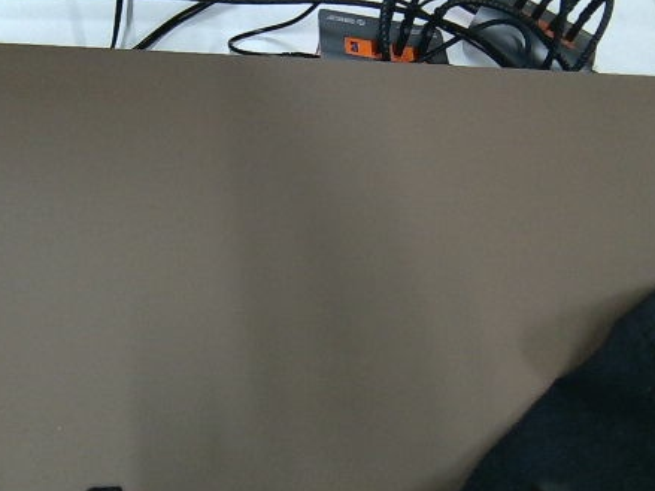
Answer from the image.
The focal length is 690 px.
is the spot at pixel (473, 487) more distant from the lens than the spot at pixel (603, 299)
No
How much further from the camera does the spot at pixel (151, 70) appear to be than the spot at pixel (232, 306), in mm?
49mm
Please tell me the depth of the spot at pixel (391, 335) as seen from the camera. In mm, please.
329mm
